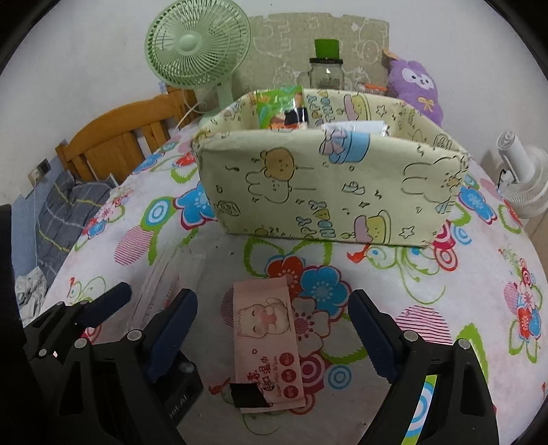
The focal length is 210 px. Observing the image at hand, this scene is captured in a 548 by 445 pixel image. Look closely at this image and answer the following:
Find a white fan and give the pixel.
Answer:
(520, 178)

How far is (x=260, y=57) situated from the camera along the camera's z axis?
16.19 inches

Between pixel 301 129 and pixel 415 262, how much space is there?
0.141 meters

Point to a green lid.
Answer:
(326,49)

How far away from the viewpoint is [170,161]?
33.4 cm

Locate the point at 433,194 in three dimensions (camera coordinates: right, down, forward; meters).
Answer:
(0.111, -0.028, 0.113)

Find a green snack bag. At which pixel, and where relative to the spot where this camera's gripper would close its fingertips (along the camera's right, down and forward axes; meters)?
[279,106], offset (0.006, -0.169, 0.061)

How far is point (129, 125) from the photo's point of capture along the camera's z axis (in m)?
0.553

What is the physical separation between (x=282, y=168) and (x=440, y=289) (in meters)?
0.157

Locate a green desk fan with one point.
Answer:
(197, 45)

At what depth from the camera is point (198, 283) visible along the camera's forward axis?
0.161 meters

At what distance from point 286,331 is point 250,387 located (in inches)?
1.66

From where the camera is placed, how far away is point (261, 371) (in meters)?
0.106

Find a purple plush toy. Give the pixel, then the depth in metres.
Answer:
[415, 84], 0.302 metres

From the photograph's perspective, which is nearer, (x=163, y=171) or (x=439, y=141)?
(x=439, y=141)

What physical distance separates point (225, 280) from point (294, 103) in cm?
18.3

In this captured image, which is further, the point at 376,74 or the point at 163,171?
the point at 376,74

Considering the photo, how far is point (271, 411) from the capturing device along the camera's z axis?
0.094 m

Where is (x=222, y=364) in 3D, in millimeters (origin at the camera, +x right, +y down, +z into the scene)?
(-33, 86, 118)

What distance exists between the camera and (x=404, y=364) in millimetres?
53

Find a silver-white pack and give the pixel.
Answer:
(356, 128)

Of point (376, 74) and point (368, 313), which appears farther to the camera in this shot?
point (376, 74)

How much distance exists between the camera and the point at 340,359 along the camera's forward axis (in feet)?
0.367
